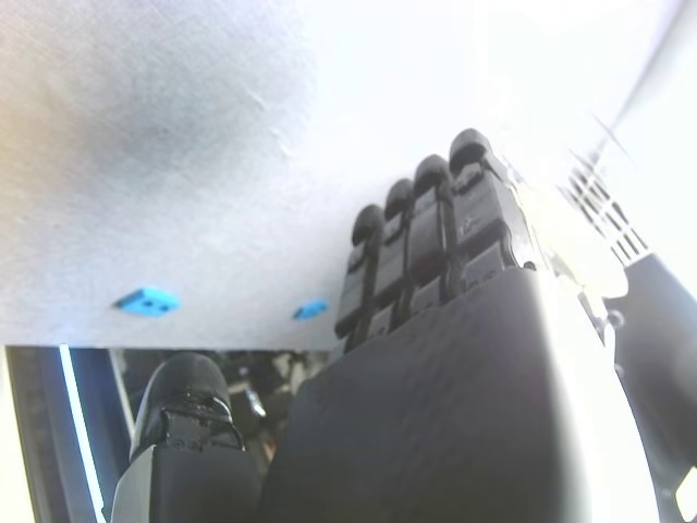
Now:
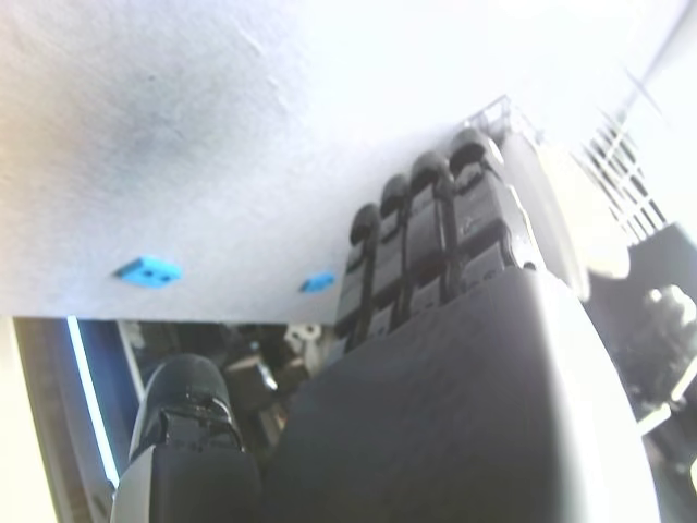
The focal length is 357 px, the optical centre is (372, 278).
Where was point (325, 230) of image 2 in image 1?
[319, 260]
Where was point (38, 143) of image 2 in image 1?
[57, 187]
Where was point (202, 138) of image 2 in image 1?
[207, 181]
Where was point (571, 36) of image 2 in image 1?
[545, 88]
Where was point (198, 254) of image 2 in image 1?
[197, 285]
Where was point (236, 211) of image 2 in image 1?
[236, 245]
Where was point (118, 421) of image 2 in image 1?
[106, 450]
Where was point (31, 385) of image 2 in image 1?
[20, 413]
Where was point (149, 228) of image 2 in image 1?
[152, 261]
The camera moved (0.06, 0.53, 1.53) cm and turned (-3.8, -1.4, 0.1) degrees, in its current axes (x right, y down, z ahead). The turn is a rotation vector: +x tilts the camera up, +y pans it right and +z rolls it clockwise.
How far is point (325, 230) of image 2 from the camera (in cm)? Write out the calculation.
Same point in image 1: (319, 260)
Lens distortion: small
Without the rotation = (319, 260) rotated by (3.8, 1.4, -0.1) degrees = (328, 236)
Shift in y = 236 - 230 = 6 px, too small to triangulate
Depth ≈ 38.0 cm
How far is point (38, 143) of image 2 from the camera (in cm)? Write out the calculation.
Same point in image 1: (57, 187)
Lens distortion: too large to triangulate
Depth ≈ 16.3 cm
